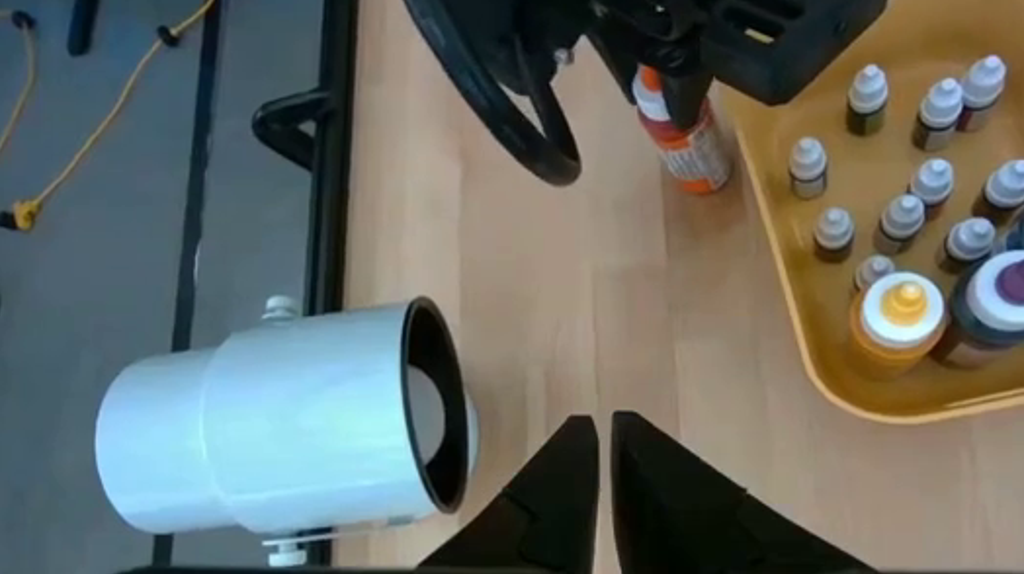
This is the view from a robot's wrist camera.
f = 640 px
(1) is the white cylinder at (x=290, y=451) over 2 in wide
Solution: yes
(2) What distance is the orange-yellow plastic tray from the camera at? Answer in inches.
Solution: 12.0 in
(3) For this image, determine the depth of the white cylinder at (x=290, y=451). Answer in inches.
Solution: 10.6 in
